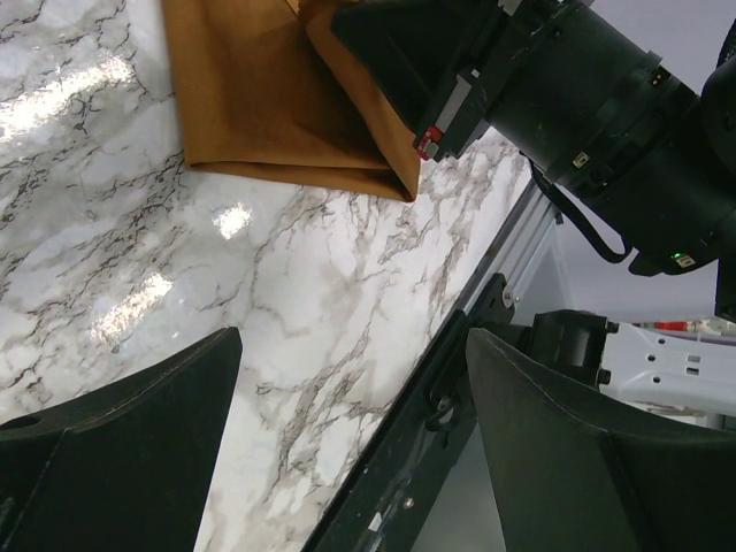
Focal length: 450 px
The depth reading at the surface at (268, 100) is 11.5 in.
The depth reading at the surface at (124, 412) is 3.2 in.
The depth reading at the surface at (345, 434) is 14.6 in.
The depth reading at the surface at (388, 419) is 16.7 in.
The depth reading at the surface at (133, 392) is 3.6 in.
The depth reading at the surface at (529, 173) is 24.7 in.
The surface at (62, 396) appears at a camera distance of 8.6 in.
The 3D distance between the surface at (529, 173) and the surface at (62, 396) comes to 23.3 in.
